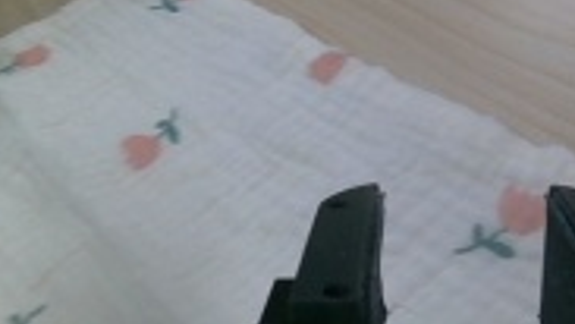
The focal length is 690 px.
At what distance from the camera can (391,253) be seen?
199 mm

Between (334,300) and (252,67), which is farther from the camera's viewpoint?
(252,67)

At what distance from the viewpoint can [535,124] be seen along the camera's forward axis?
0.690ft

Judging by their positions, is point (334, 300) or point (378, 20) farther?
point (378, 20)

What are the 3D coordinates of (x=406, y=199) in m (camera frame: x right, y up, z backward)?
(0.037, -0.012, -0.209)

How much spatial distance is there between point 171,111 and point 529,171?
14.0 centimetres

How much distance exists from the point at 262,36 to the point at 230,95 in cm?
3.3

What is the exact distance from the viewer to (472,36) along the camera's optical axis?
24.5 cm

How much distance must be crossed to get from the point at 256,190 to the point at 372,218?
0.464 feet

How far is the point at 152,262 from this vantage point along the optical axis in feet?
0.749

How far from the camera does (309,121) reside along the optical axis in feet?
0.806

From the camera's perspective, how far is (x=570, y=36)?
9.02 inches

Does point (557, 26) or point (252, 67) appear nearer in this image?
point (557, 26)

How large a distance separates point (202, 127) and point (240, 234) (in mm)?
55

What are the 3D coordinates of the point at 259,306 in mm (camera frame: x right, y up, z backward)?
(-7, -43, -203)

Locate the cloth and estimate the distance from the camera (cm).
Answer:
(130, 237), 23.9 cm

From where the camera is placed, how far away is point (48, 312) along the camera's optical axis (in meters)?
0.230

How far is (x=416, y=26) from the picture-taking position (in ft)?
0.848
